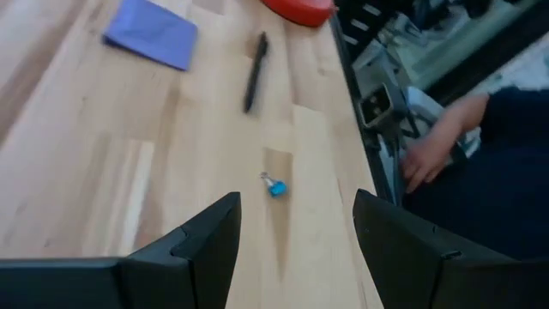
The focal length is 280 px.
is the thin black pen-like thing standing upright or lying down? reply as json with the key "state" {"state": "lying down"}
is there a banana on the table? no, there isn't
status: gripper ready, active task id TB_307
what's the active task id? TB_307
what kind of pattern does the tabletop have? it has a wood grain pattern with lighter and darker strips.
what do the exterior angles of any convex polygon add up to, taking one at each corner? they always add up to 360 degrees.
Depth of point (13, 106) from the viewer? About 7.5in
